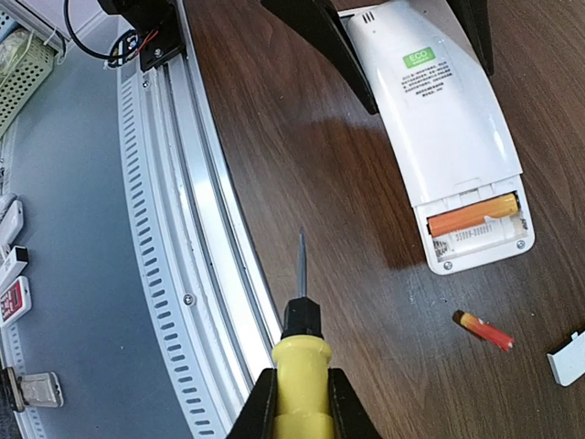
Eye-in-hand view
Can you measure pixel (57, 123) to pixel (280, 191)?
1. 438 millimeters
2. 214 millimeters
1. 438 millimeters
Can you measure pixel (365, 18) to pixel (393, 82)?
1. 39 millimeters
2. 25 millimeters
1. 39 millimeters
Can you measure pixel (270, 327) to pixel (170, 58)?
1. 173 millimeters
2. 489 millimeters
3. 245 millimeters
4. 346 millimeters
4. 346 millimeters
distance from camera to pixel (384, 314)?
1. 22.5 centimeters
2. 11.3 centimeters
1. 22.5 centimeters
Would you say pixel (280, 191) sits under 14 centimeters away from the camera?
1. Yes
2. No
2. No
